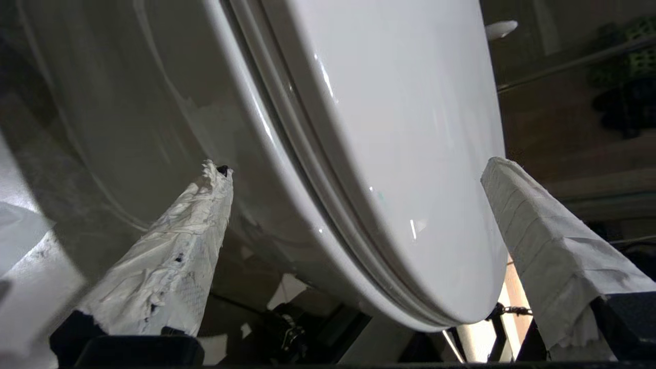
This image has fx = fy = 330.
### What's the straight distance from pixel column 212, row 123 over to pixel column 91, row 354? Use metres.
~0.161 m

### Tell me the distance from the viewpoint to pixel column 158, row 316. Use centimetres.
~7.3 cm

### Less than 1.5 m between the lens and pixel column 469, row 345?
yes

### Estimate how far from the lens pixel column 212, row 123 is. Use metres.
~0.205 m

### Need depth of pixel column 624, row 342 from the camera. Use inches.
~2.6 in

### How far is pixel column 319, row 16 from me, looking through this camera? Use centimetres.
~17.3 cm

